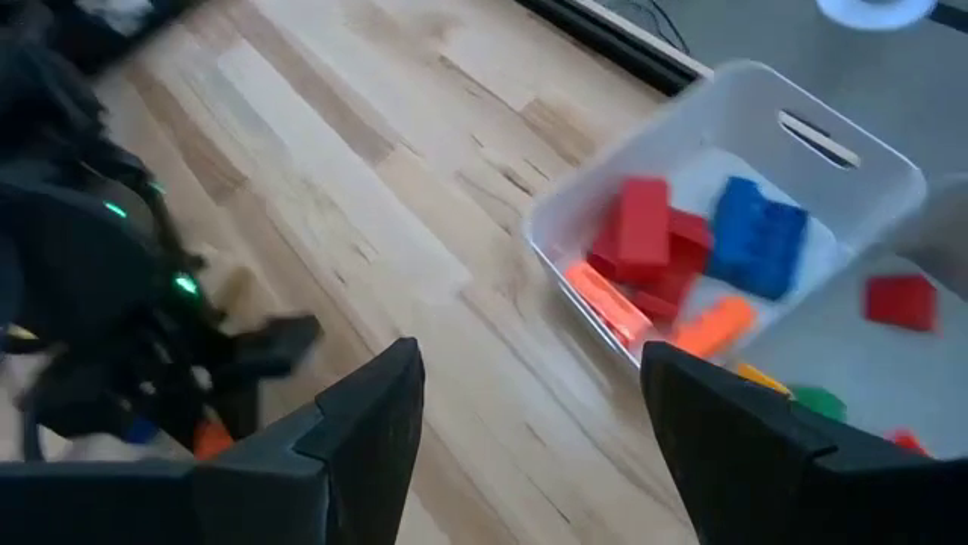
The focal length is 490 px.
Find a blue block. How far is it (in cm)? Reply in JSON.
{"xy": [758, 224], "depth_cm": 32.7}
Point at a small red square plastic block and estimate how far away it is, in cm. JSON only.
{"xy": [902, 295], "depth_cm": 30.8}
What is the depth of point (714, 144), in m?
0.38
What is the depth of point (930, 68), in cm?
133.7
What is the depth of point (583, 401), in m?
0.33
